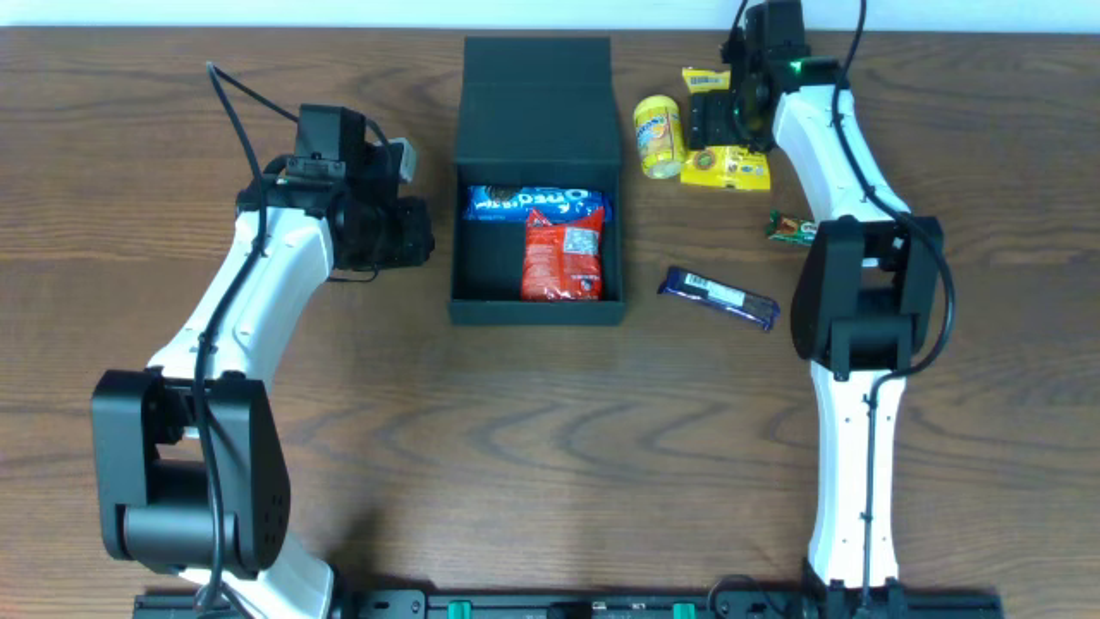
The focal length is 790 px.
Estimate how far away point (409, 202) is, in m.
0.771
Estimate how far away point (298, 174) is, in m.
0.666
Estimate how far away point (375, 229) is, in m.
0.730
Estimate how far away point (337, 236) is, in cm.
62.7
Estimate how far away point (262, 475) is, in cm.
45.9
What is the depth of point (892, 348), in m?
0.640
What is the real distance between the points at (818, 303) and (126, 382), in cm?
49.2
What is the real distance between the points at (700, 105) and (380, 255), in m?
0.433
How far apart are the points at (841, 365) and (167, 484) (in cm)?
49.6
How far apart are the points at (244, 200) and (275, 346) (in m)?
0.136
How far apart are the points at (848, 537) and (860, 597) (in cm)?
5.4
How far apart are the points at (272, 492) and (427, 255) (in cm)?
33.9
